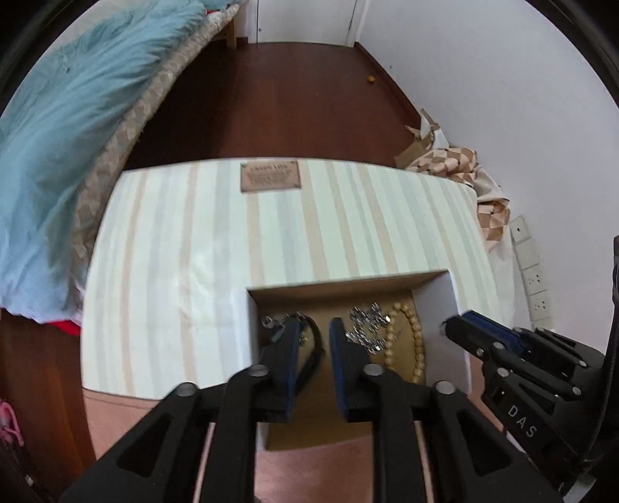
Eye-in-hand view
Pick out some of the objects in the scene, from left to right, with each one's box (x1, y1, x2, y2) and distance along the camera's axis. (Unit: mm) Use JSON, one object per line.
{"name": "open cardboard box", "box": [248, 270, 472, 450], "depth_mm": 190}
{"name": "black band", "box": [295, 315, 325, 395], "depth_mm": 202}
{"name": "silver chain", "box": [346, 302, 391, 354], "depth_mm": 231}
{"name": "brown checkered cloth", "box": [406, 147, 510, 251], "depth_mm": 576}

